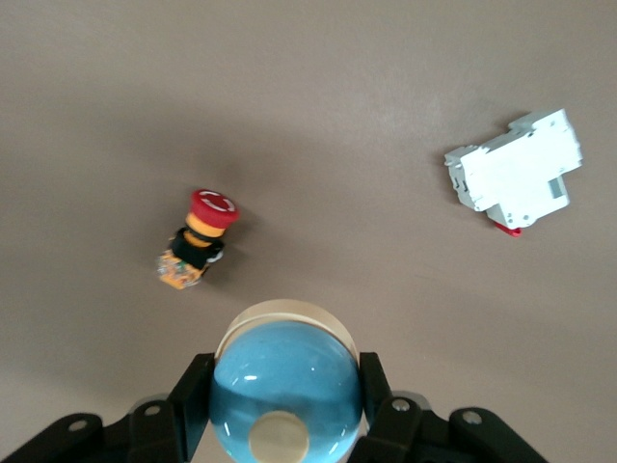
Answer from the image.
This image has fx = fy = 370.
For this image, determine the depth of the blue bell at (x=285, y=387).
Roughly 122mm from the viewpoint.
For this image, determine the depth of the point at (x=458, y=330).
Roughly 327mm from the viewpoint.
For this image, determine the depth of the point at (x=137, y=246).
Roughly 313mm from the viewpoint.
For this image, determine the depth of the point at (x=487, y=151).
Roughly 253mm from the viewpoint.
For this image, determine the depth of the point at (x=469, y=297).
Roughly 318mm from the viewpoint.
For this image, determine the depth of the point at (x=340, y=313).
Roughly 325mm from the viewpoint.
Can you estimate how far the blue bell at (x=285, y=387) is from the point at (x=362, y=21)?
The distance is about 249mm.
